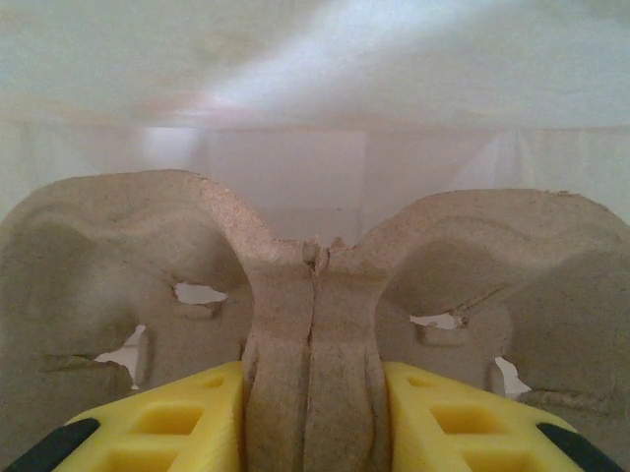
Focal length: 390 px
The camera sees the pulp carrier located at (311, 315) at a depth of 2.9 inches.
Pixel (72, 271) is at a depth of 4.1 inches.
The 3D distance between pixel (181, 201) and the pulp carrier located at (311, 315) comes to 1.5 inches.
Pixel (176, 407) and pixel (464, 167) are 7.5 inches apart.
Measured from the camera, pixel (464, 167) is 8.3 inches away.
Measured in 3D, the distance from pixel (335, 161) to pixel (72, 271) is 5.5 inches.
